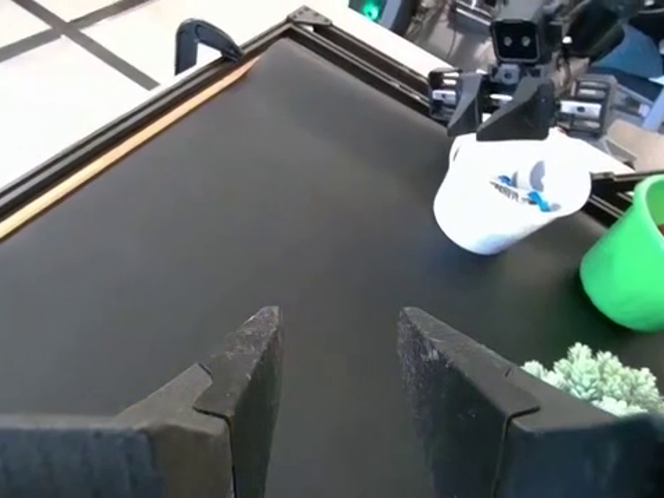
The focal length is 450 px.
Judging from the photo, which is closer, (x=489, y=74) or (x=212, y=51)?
(x=489, y=74)

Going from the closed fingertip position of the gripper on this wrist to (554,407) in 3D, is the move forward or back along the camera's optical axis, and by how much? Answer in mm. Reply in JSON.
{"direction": "back", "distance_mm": 46}

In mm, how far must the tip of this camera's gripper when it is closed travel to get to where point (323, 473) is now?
308

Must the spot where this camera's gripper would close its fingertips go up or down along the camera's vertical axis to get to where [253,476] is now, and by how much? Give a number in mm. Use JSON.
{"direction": "down", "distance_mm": 18}

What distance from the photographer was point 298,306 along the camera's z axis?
1.488 feet

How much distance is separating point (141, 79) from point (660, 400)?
2001mm

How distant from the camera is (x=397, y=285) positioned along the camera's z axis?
19.90 inches

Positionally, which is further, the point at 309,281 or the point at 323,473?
the point at 309,281

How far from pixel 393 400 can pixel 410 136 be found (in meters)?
0.398

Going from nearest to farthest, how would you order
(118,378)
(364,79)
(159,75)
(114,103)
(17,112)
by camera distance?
(118,378), (364,79), (17,112), (114,103), (159,75)

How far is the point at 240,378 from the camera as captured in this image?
0.067 meters

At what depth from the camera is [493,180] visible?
593 mm

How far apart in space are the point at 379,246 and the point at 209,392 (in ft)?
1.553

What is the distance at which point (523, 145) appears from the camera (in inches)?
22.17

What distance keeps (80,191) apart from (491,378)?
1.605 feet

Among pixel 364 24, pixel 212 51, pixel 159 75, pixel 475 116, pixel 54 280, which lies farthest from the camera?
pixel 159 75

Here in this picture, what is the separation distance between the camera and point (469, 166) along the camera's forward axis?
1.612 feet

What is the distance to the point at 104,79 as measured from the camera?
5.834 feet

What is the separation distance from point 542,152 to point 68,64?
6.308ft

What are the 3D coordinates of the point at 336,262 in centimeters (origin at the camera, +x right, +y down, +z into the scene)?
(0.4, 1.5, 50.1)

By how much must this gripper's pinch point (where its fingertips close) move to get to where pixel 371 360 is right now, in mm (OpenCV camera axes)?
(35, 90, 334)

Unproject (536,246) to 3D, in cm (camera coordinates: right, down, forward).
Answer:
(26.9, -0.3, 60.9)

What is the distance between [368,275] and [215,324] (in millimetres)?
178

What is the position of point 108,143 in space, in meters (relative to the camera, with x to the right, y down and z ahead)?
(-0.254, -0.120, 0.492)

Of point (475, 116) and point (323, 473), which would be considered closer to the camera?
point (323, 473)

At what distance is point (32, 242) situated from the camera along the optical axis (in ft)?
1.341

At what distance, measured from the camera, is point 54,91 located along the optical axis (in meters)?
1.669
